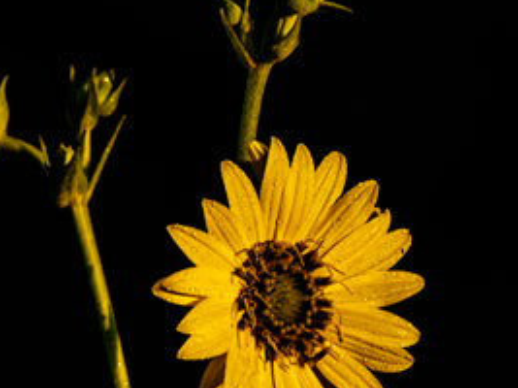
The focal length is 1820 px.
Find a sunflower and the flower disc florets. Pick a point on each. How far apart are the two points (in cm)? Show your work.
Sunflower: pixel (293, 301), depth: about 43.0 cm
Flower disc florets: pixel (286, 301), depth: about 42.9 cm
Difference in the image plane: about 0.2 cm
Depth difference = 43.0 - 42.9 = 0.1 cm
Distance = sqrt(difference in the image plane^2 + depth difference^2) = sqrt(0.2^2 + 0.1^2) = 0.2 cm
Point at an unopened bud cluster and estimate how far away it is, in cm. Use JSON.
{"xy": [278, 4], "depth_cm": 40.9}
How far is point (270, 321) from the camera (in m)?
0.426
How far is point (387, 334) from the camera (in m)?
0.435
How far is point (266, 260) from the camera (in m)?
0.425
